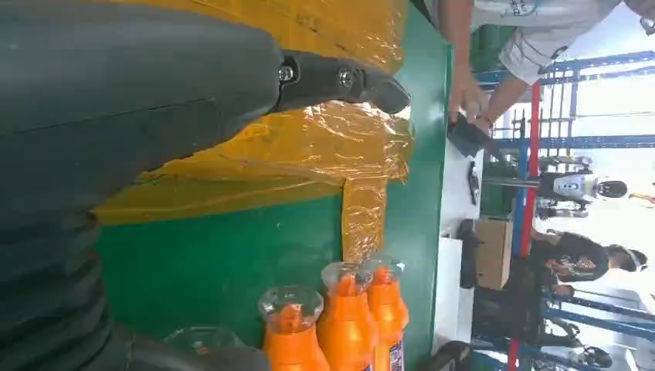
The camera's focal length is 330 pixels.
<question>From the camera's point of view, how much farther is the surface at (497,262) than the surface at (307,300)? In centimeters, please.</question>
<answer>63.8</answer>
<question>Please tell me whether the surface at (167,174) or the surface at (273,342) is farther from the camera.</question>
<answer>surface at (273,342)</answer>
<question>Tell me if the surface at (313,283) is beyond 96 cm from the camera. Write 1 for yes and 0 for no.</question>
<answer>0</answer>
<question>Say the depth of the surface at (221,323). In centimeters, please.</question>
<answer>29.0</answer>
<question>The surface at (501,236) — depth? In centimeters, please.</question>
<answer>97.6</answer>
<question>how far away is the surface at (307,300) from the surface at (313,283)
In centimeters, please.</question>
<answer>7.7</answer>
